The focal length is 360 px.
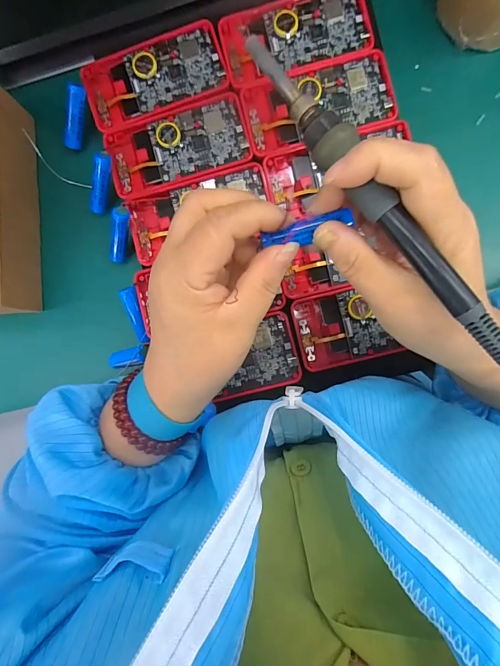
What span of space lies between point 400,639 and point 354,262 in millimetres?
166

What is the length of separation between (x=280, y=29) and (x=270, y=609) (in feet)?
1.353

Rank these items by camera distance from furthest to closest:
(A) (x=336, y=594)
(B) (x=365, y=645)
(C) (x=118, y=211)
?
(C) (x=118, y=211)
(A) (x=336, y=594)
(B) (x=365, y=645)

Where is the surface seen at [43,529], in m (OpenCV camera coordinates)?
(-0.132, 0.126, 0.233)

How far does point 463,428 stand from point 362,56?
0.303 meters

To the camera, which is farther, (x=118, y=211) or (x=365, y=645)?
(x=118, y=211)

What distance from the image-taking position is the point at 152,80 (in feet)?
1.045

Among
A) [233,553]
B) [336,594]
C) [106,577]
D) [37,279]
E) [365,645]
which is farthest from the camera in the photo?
[37,279]

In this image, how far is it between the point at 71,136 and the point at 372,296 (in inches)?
12.10

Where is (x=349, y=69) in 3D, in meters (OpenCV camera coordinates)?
(0.083, -0.222, 0.307)

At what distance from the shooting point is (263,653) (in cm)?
15.8

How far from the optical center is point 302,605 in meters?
0.172

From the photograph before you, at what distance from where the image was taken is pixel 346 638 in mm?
157

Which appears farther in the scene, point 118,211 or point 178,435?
point 118,211

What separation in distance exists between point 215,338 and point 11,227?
23.9 centimetres

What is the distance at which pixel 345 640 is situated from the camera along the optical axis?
157 millimetres

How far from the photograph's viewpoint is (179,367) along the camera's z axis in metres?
0.193

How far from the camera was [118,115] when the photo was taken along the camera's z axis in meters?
0.327

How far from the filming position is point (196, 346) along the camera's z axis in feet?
0.612

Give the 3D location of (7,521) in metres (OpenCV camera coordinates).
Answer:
(-0.160, 0.125, 0.240)

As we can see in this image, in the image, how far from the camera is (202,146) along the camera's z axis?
1.042 feet

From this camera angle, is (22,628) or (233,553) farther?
(22,628)

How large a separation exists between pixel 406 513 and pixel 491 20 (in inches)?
14.68
